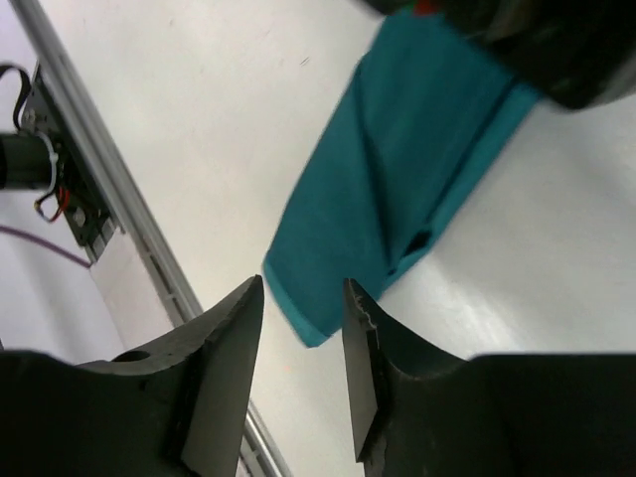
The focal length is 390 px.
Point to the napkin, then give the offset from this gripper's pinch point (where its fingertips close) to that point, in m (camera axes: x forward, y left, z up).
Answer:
(388,189), offset (0.057, -0.043, 0.046)

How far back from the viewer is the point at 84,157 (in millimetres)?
408

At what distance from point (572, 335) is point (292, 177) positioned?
7.21 inches

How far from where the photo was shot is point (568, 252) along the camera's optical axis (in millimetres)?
179

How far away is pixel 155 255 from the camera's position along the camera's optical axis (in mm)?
370

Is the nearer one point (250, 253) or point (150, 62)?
point (250, 253)

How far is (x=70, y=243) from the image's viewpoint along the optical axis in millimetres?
470

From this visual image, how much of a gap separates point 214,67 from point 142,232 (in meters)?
0.175

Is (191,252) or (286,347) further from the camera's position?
(191,252)

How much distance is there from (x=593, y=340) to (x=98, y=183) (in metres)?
0.435

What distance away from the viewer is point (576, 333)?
7.14 inches

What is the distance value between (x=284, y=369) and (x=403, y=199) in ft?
0.532

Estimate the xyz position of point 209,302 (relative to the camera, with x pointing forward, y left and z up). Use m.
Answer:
(0.331, 0.093, -0.049)

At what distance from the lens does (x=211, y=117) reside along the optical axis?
0.988 ft

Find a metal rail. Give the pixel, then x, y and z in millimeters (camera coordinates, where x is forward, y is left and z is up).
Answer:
(121, 189), at (391, 199, 56)

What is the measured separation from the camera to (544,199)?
18.2 centimetres

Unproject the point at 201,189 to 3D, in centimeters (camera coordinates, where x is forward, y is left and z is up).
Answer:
(31.8, 9.6, 4.5)

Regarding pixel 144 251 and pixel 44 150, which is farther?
pixel 44 150

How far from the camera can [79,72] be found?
1.327ft
